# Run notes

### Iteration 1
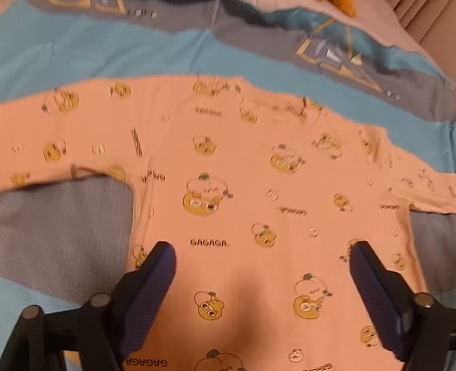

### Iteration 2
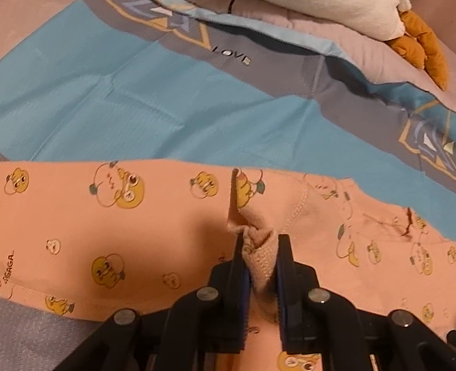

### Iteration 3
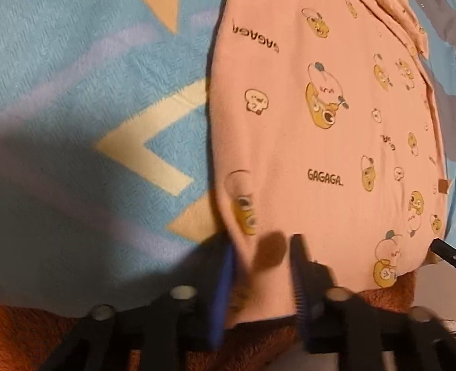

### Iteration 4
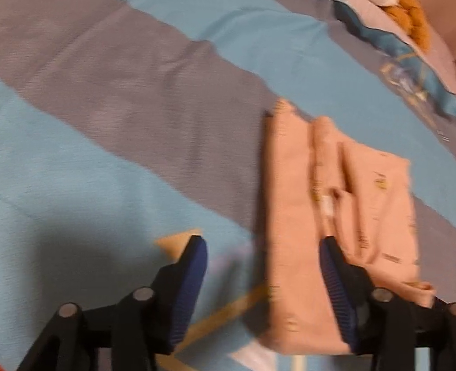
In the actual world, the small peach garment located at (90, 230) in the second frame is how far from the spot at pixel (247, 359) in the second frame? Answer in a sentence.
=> The small peach garment located at (90, 230) in the second frame and the spot at pixel (247, 359) in the second frame sit about 15.0 centimetres from each other.
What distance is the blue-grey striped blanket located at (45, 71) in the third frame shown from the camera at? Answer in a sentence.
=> The camera sees the blue-grey striped blanket located at (45, 71) in the third frame shown at a depth of 7.7 centimetres.
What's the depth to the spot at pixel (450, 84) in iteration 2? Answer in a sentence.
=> As far as I can tell, the spot at pixel (450, 84) in iteration 2 is 61.5 centimetres from the camera.
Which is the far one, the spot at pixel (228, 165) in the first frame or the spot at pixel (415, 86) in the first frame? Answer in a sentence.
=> Comparing the spot at pixel (228, 165) in the first frame with the spot at pixel (415, 86) in the first frame, the object at greater depth is the spot at pixel (415, 86) in the first frame.
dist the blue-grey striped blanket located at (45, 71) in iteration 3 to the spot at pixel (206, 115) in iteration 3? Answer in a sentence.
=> The vector from the blue-grey striped blanket located at (45, 71) in iteration 3 to the spot at pixel (206, 115) in iteration 3 has a length of 7.2 centimetres.
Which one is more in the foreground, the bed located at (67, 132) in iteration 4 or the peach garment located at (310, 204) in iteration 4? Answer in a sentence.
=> In the comparison between the bed located at (67, 132) in iteration 4 and the peach garment located at (310, 204) in iteration 4, the closer to the camera is the bed.
